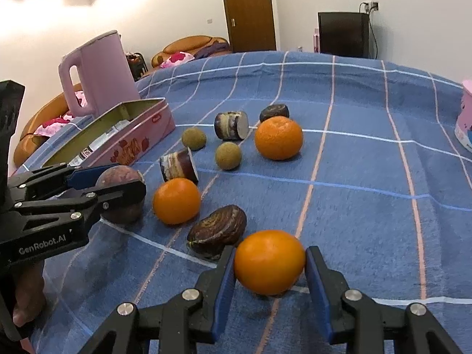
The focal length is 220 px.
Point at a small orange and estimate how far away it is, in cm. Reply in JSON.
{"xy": [269, 262], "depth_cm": 10.1}
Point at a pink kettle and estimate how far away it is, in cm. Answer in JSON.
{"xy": [96, 75], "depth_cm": 33.2}
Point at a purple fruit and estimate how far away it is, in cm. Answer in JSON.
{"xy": [120, 177], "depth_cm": 14.8}
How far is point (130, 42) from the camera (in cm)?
285.2
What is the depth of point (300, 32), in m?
2.541
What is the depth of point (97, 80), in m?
0.341
